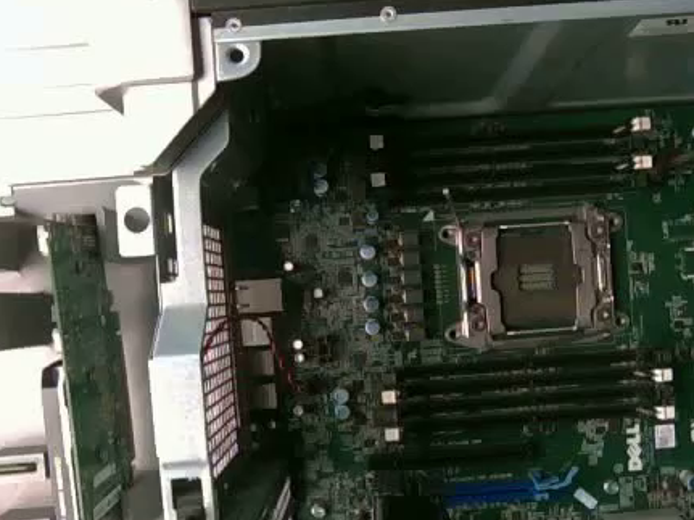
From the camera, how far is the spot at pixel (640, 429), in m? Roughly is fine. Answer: Maybe 0.34 m.
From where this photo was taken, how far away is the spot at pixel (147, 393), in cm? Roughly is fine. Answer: Maybe 37 cm.
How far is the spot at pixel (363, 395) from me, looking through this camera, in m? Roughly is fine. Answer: Its depth is about 0.35 m.
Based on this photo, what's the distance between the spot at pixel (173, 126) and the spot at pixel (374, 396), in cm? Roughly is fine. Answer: Close to 20 cm.
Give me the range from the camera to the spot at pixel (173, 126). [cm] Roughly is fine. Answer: Estimated at 21 cm.
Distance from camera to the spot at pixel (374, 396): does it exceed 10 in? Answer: Yes
